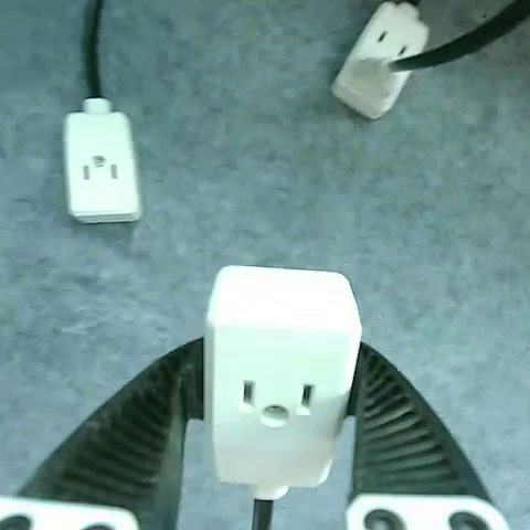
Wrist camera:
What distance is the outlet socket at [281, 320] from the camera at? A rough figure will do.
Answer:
That's 0.10 m.
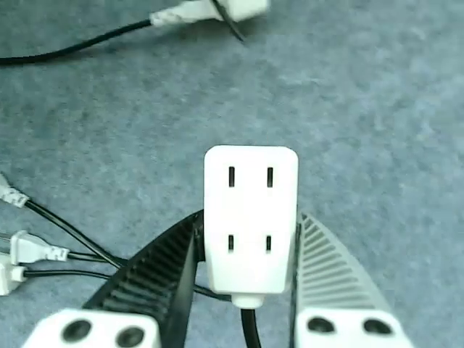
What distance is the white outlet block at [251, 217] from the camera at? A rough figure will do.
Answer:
That's 0.12 m.
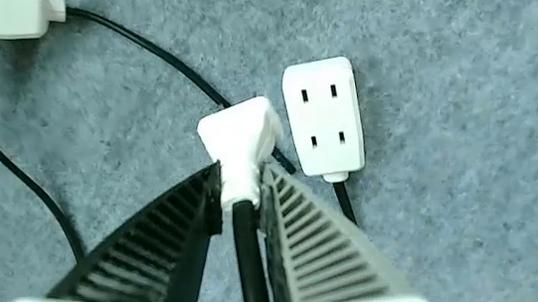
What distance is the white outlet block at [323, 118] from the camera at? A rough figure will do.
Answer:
That's 0.19 m.
